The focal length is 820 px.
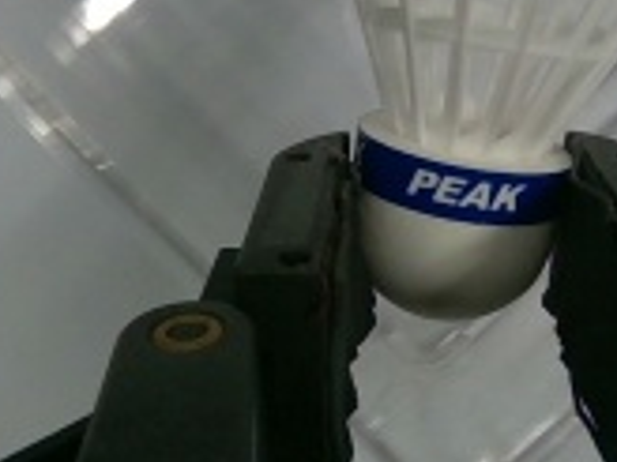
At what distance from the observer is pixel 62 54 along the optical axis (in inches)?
7.52

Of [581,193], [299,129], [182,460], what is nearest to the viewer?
[182,460]

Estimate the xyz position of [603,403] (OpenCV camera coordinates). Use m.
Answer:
(0.031, 0.018, 0.083)

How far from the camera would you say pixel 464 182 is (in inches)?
3.51

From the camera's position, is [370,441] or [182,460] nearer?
[182,460]

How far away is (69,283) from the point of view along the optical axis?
19.7 centimetres

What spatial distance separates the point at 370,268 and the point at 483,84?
0.089ft

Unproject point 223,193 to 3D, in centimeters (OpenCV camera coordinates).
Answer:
(-1.9, -0.9, 19.1)

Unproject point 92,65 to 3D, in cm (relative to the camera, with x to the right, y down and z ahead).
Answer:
(-4.9, -3.8, 19.1)

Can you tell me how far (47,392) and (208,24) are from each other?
94 millimetres

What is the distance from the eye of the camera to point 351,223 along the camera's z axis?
0.308 ft

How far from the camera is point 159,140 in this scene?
0.191 meters

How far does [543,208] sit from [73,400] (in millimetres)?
141

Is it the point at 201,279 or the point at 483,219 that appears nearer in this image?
the point at 483,219

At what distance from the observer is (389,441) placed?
19.4 centimetres

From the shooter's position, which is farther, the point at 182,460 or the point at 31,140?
the point at 31,140

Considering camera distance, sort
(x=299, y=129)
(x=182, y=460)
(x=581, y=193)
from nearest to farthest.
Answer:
(x=182, y=460), (x=581, y=193), (x=299, y=129)

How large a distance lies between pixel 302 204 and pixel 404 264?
1.5 cm

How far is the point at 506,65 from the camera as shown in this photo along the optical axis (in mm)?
83

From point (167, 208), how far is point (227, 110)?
0.087 ft

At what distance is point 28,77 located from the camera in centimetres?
19.2

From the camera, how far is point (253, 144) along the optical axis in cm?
19.0

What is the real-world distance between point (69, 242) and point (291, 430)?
0.128 metres
